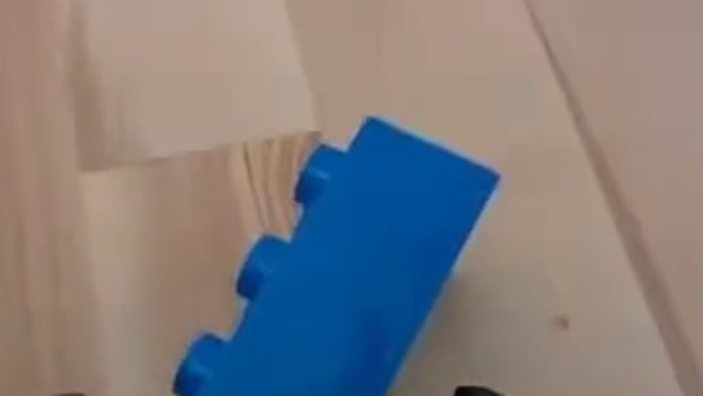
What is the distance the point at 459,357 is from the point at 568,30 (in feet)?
0.215

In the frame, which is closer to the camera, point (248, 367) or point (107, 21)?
point (248, 367)

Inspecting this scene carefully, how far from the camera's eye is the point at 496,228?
5.43 inches

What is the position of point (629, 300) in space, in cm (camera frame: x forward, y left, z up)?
(13.4, -4.3, -1.7)

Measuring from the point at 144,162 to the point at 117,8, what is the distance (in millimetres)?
34

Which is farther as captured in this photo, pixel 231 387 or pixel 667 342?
pixel 667 342

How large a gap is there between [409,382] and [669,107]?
0.221 ft

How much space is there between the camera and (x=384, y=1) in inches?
6.19

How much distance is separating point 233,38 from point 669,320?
0.286 ft

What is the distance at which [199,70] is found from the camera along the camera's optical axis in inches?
5.78

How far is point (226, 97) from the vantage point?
0.145 meters

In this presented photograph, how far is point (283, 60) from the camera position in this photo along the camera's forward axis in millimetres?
149

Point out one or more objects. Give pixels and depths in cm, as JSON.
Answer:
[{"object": "blue block", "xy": [300, 370], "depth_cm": 10.2}]

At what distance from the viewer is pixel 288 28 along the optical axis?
153mm

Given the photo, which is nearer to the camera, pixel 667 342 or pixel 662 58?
pixel 667 342

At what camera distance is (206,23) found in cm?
15.2

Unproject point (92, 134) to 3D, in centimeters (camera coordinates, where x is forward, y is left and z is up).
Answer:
(13.9, 4.6, 1.1)

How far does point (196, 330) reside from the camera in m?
0.125
